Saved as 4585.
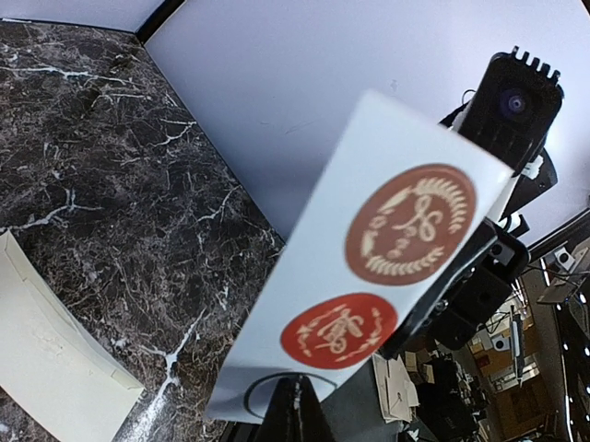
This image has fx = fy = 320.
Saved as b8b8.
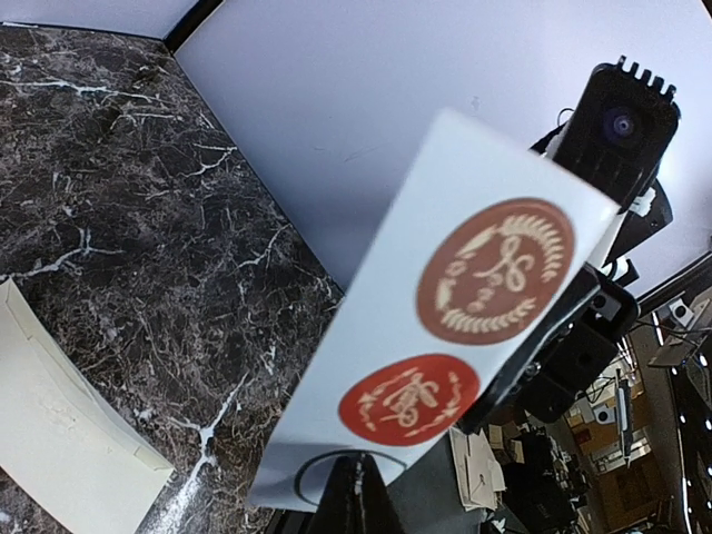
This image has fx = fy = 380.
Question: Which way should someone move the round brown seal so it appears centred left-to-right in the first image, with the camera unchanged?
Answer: left

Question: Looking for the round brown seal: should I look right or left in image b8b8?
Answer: right

